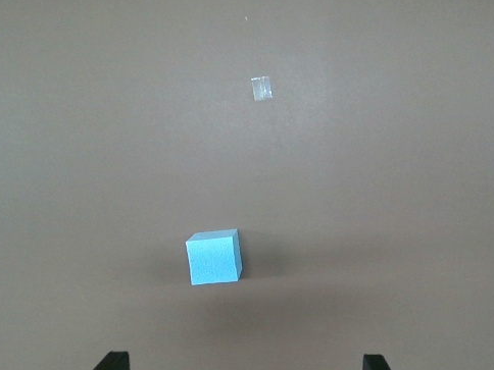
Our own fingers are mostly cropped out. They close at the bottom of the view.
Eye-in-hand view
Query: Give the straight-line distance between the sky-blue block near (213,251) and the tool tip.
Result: Roughly 35 centimeters
